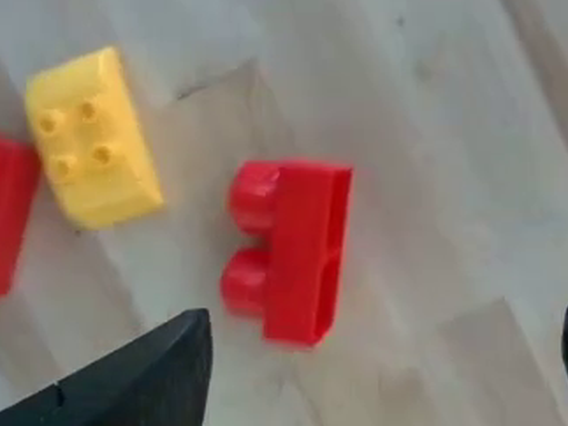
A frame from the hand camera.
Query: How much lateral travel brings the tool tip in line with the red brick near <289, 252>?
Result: 3.1 cm left
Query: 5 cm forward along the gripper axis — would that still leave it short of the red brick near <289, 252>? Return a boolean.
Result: True
